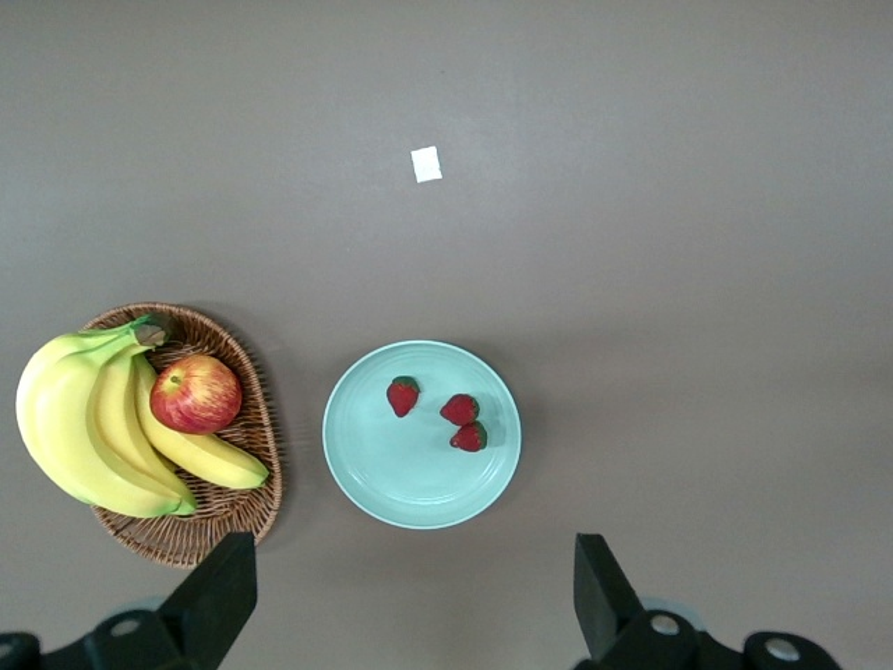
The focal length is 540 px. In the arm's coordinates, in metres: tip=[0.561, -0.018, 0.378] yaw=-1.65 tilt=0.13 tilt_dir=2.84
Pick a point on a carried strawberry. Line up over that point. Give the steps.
Carried strawberry: at (461, 411)
Spot straight below the gripper: (451, 322)
Error right in the picture ≈ 0.008 m
Error up in the picture ≈ -0.082 m
Picture right, in the arm's axes = (cos(yaw), sin(yaw)) = (cos(-1.65), sin(-1.65)) = (-0.079, -0.997)
Picture up, in the arm's axes = (-sin(yaw), cos(yaw)) = (0.997, -0.079)
Move = error right · picture right + error up · picture up = 0.008 · (-0.079, -0.997) + (-0.082) · (0.997, -0.079) = (-0.082, -0.001) m
New position = tip + move = (0.561, -0.018) + (-0.082, -0.001) = (0.479, -0.019) m
Distance to move = √((-0.082)² + (-0.001)²) = 0.082 m
Lined up before the move (within 0.02 m)? 0.082 ≥ 0.02, so no
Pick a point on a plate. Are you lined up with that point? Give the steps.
Plate: at (395, 466)
Spot straight below the gripper: (451, 322)
Error right in the picture ≈ -0.061 m
Error up in the picture ≈ -0.151 m
Picture right, in the arm's axes = (cos(yaw), sin(yaw)) = (cos(-1.65), sin(-1.65)) = (-0.079, -0.997)
Picture up, in the arm's axes = (-sin(yaw), cos(yaw)) = (0.997, -0.079)
Move = error right · picture right + error up · picture up = -0.061 · (-0.079, -0.997) + (-0.151) · (0.997, -0.079) = (-0.146, 0.073) m
New position = tip + move = (0.561, -0.018) + (-0.146, 0.073) = (0.415, 0.055) m
Distance to move = √((-0.146)² + 0.073²) = 0.163 m
Lined up (within 0.02 m)? 0.163 ≥ 0.02, so no
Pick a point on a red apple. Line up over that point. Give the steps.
Red apple: at (197, 394)
Spot straight below the gripper: (451, 322)
Error right in the picture ≈ -0.227 m
Error up in the picture ≈ -0.048 m
Picture right, in the arm's axes = (cos(yaw), sin(yaw)) = (cos(-1.65), sin(-1.65)) = (-0.079, -0.997)
Picture up, in the arm's axes = (-sin(yaw), cos(yaw)) = (0.997, -0.079)
Move = error right · picture right + error up · picture up = -0.227 · (-0.079, -0.997) + (-0.048) · (0.997, -0.079) = (-0.030, 0.230) m
New position = tip + move = (0.561, -0.018) + (-0.030, 0.230) = (0.531, 0.212) m
Distance to move = √((-0.030)² + 0.230²) = 0.232 m
Lined up before the move (within 0.02 m)? 0.232 ≥ 0.02, so no
